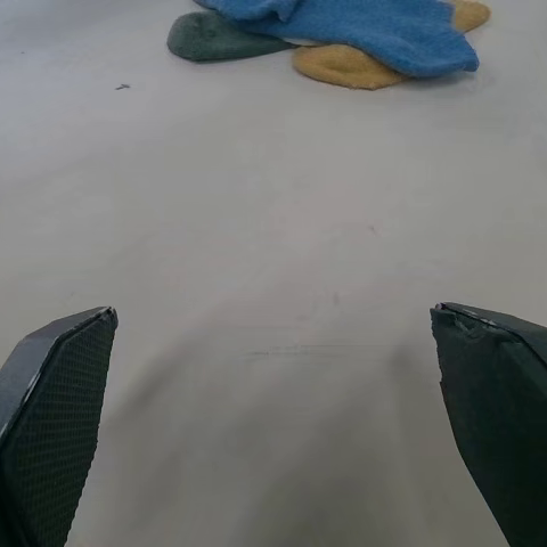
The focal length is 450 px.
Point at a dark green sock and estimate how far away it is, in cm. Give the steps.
Position in the image: (199, 37)
Endpoints: (169, 36), (271, 36)
Apparent size = 271 - 169 = 102 px
Real size ≈ 6.7 cm
Depth = focal length · real size / apparent size = 450 · 6.7 / 102 = 29.6 cm
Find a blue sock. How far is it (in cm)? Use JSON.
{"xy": [410, 34], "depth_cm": 26.6}
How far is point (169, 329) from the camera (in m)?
0.149
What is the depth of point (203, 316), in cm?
15.2
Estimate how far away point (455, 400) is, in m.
0.087
